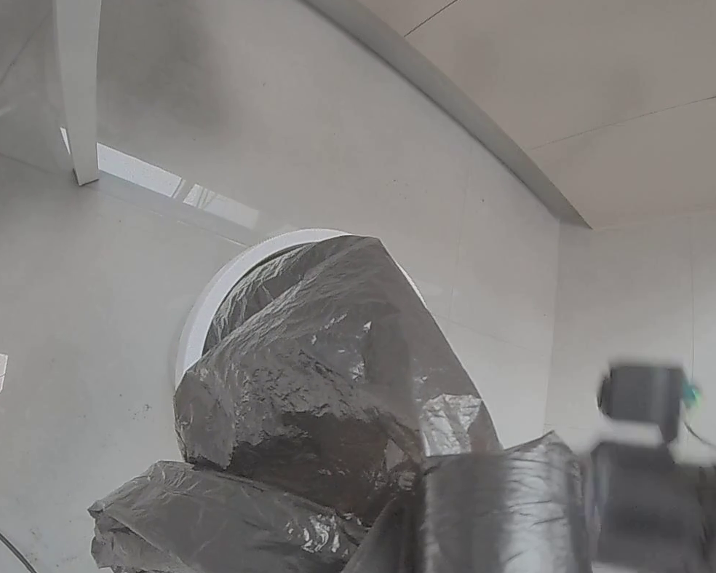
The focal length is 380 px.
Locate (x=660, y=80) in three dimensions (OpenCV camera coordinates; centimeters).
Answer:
(49.1, -36.1, 46.5)

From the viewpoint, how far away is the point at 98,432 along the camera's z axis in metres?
0.381

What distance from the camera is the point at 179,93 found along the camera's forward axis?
472 mm

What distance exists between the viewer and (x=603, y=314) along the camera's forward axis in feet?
2.915

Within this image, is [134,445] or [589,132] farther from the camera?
[589,132]

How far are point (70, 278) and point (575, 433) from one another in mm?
1099

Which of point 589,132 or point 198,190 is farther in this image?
point 589,132

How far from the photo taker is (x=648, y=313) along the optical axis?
78.3 centimetres

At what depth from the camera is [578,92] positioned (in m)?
0.569

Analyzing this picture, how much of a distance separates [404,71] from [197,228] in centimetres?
53.9

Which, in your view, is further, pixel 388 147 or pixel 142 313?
pixel 388 147

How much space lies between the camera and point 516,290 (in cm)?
92.2

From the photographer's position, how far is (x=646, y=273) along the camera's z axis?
814 millimetres

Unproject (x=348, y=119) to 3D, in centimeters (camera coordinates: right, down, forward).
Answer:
(-2.2, -29.3, 63.9)

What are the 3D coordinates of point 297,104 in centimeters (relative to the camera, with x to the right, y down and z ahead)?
(-10.3, -29.2, 58.0)

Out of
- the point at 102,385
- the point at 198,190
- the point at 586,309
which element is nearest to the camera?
the point at 102,385

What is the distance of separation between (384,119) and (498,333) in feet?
1.786

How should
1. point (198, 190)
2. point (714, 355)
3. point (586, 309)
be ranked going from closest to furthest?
1. point (198, 190)
2. point (714, 355)
3. point (586, 309)

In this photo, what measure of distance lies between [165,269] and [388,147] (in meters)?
0.447

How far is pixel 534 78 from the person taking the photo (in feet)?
1.907

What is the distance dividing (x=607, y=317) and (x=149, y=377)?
40.41 inches

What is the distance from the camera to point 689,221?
2.440 ft

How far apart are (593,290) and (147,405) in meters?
1.057
